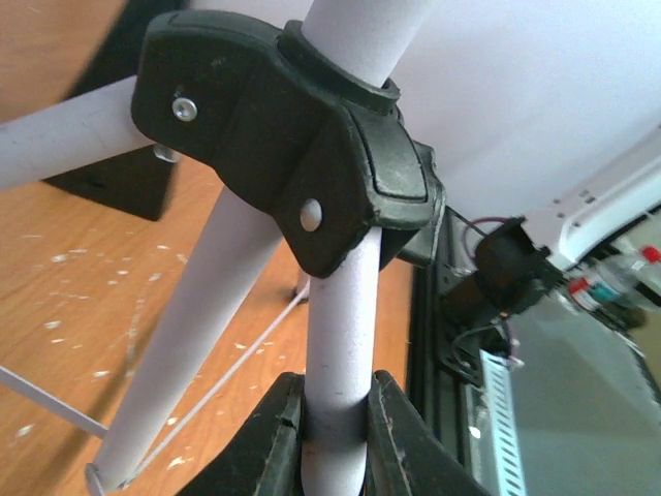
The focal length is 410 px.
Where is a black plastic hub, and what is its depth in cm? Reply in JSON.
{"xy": [300, 134], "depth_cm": 8.2}
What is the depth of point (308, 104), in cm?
7.9
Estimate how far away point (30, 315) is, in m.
0.262
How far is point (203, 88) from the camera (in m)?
0.084
